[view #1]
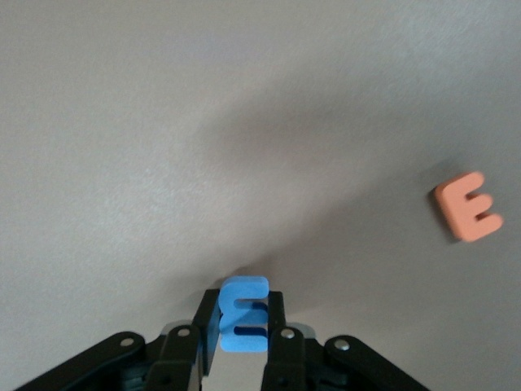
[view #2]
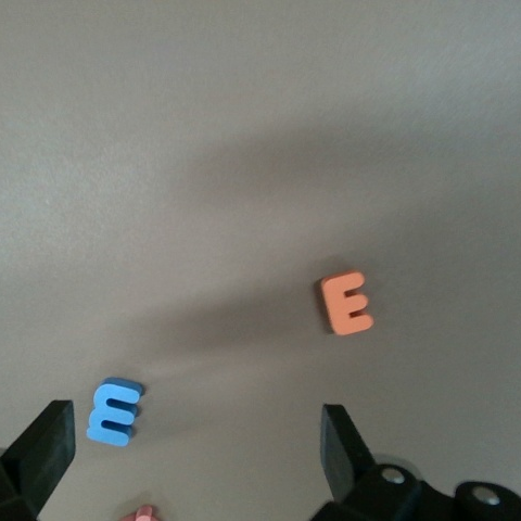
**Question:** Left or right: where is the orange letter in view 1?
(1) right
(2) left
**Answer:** 1

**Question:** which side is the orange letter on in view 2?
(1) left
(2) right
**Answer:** 2

